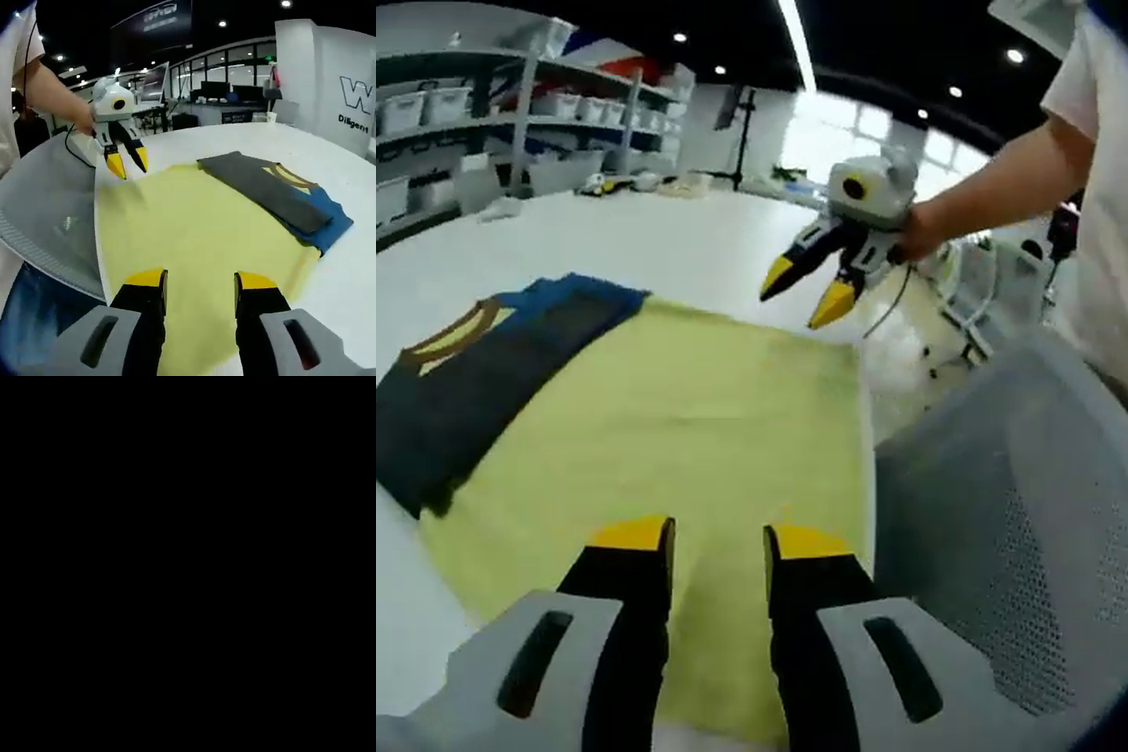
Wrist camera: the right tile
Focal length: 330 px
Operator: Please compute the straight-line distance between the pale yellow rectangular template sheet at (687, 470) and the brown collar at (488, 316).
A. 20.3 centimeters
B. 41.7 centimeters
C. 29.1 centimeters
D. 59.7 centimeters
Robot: C. 29.1 centimeters
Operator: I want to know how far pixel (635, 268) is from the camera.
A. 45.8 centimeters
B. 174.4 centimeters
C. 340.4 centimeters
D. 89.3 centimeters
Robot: A. 45.8 centimeters
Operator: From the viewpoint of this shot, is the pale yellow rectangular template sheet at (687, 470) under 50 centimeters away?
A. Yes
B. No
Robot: A. Yes
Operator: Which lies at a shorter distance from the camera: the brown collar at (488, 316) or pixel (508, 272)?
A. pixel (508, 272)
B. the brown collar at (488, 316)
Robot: B. the brown collar at (488, 316)
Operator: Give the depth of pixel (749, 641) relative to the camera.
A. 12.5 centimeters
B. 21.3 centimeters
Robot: A. 12.5 centimeters
